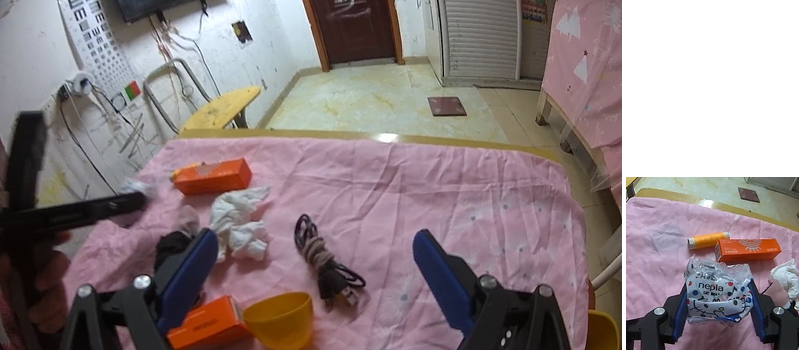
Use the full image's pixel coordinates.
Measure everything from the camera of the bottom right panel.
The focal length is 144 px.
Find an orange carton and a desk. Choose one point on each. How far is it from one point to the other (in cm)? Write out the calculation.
Orange carton: at (748, 250), depth ≈ 18.4 cm
Desk: at (628, 253), depth ≈ 16.5 cm
Offset across the image ≈ 15.8 cm
Depth offset = 18.4 − 16.5 = 1.9 cm
Distance = √(offset across the image² + depth offset²) = √(15.8² + 1.9²) = 15.9 cm
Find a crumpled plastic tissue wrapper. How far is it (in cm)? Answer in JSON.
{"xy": [718, 290], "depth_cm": 10.1}
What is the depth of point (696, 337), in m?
0.130
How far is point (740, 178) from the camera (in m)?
1.989
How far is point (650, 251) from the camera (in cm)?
17.6
